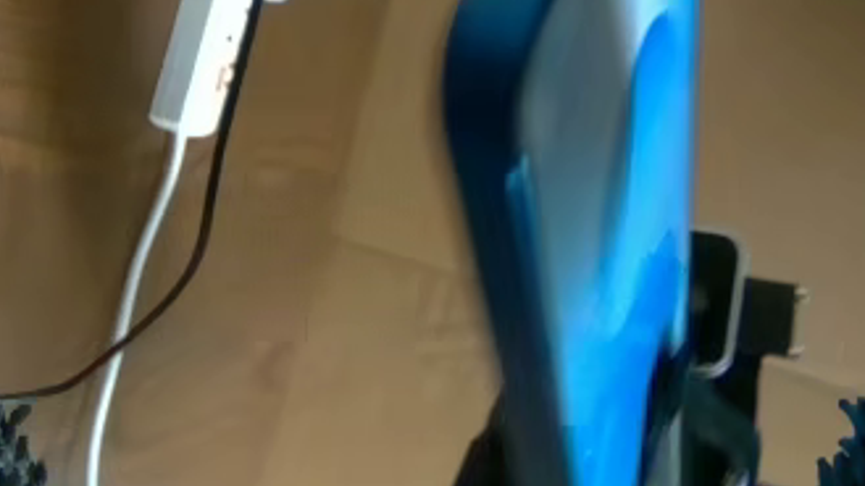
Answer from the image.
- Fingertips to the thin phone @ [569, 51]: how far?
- 5.0 centimetres
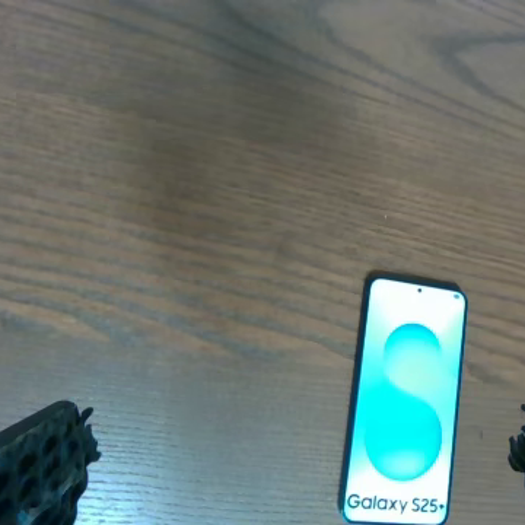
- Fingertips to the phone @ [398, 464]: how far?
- 23.8 centimetres
